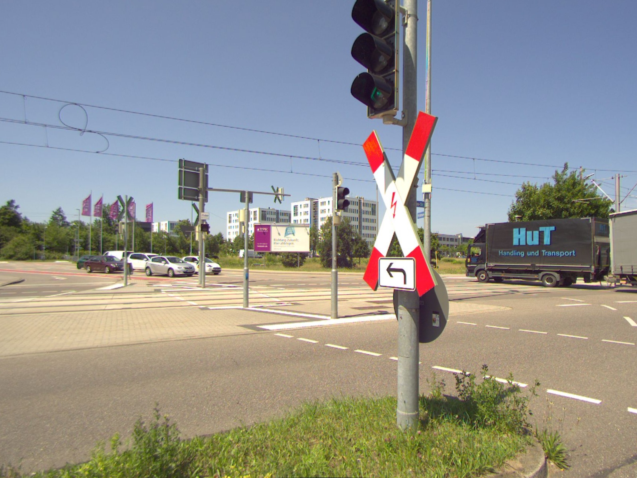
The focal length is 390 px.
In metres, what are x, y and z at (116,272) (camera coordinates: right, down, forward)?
(-15.56, 2.50, 30.62)

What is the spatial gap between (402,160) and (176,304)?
37.0ft

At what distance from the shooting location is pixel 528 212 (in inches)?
1491

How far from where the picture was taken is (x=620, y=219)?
18.3 meters

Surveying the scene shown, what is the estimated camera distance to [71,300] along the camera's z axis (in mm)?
13442

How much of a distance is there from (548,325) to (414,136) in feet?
23.5

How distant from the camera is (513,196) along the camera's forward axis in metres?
39.1

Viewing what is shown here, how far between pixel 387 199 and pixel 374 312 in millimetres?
7123

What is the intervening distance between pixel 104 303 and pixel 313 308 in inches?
277

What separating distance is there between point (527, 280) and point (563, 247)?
362 centimetres

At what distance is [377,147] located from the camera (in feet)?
10.0

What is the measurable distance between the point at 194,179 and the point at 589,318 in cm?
1927

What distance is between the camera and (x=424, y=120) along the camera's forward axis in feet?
8.80

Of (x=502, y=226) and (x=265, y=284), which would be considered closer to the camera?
(x=265, y=284)

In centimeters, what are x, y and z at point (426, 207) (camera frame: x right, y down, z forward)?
(369, -103, 1329)

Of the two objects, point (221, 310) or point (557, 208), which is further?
point (557, 208)

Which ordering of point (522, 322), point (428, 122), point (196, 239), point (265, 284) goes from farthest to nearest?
1. point (196, 239)
2. point (265, 284)
3. point (522, 322)
4. point (428, 122)

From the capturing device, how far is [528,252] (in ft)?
75.9

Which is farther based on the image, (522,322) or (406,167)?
(522,322)

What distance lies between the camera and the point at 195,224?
22.1 metres

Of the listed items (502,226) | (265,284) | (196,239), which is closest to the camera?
(265,284)

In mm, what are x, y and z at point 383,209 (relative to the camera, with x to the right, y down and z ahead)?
(538, -232, 3205)

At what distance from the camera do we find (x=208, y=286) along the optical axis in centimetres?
1901
